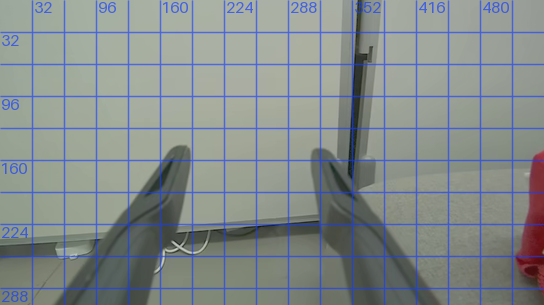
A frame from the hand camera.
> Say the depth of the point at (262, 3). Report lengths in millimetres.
About 591 mm.
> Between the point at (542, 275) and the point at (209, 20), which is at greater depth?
The point at (209, 20), it's more distant.
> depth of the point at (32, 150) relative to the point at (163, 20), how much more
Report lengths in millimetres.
The point at (32, 150) sits 89 mm further back.
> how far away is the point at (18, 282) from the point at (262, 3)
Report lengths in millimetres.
My estimate is 902 mm.
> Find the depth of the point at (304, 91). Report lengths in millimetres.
Close to 679 mm.
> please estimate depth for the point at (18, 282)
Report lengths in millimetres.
Approximately 737 mm.
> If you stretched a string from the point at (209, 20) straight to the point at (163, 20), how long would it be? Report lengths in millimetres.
Close to 90 mm.
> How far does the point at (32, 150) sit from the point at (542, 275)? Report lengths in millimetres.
Just about 882 mm.
